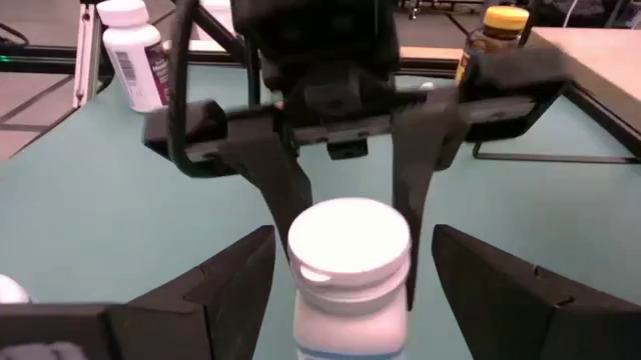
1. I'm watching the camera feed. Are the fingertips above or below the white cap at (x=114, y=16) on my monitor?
below
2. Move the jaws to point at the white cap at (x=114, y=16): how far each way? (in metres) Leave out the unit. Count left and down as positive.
(+0.249, -0.105)
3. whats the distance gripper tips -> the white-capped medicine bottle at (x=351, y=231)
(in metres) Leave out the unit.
0.012
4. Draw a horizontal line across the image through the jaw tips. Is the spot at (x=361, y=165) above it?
yes
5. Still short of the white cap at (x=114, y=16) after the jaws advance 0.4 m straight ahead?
no
